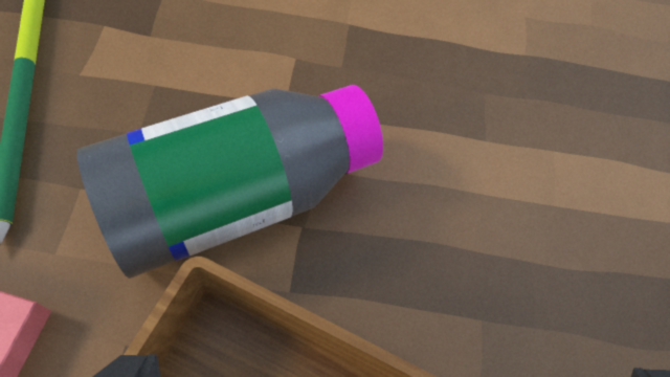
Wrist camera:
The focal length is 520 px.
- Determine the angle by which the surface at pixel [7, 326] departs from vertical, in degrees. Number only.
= 90
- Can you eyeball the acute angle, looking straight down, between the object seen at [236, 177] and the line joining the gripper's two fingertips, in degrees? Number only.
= 27
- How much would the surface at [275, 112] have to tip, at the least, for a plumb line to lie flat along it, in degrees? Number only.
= 82
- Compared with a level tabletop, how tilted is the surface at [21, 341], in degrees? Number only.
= 89
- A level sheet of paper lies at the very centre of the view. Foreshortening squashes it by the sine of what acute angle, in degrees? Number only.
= 64
